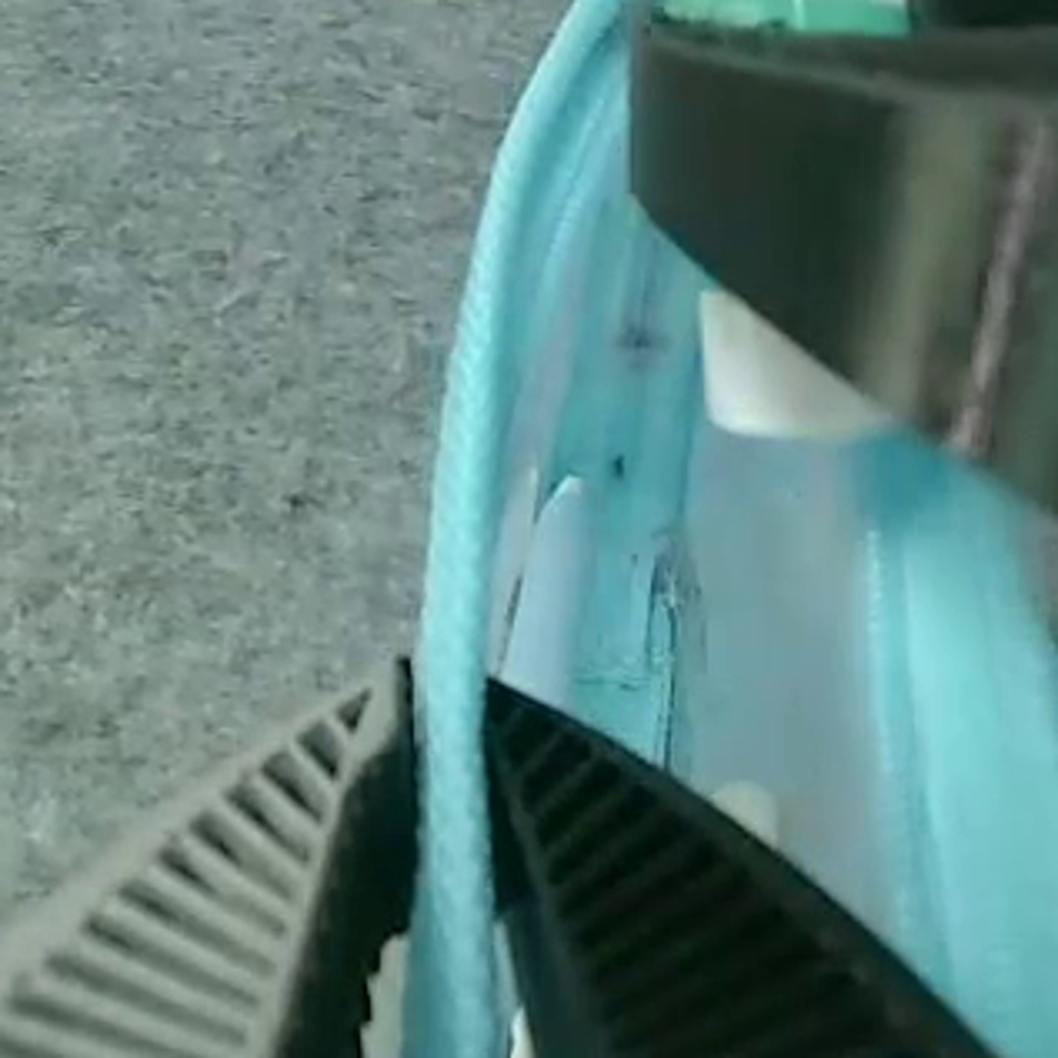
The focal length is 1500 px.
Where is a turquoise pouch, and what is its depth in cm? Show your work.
Location: (899, 659)
Edges: (427, 622), (1026, 524)
Apparent size = √((1026 − 427)² + (622 − 524)²) = 607 px
Physical size ≈ 5.2 cm
Distance from the camera = focal length × physical size / apparent size = 1500 × 5.2 / 607 = 12.9 cm
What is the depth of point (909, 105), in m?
0.098
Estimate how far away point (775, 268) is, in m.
0.117
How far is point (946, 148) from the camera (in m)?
0.097
